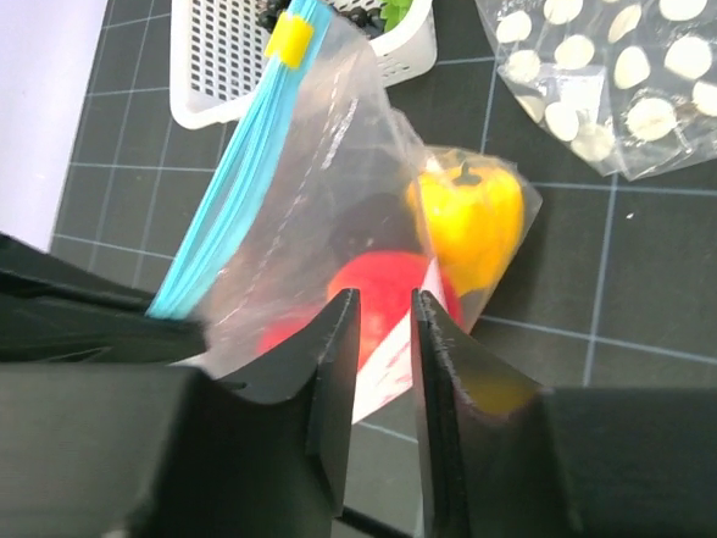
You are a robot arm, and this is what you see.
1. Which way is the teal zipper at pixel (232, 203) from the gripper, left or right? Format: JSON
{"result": "left"}
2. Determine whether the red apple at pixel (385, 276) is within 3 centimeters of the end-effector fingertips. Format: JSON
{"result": false}
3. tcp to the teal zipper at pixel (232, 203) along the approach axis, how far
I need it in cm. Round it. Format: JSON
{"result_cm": 3}
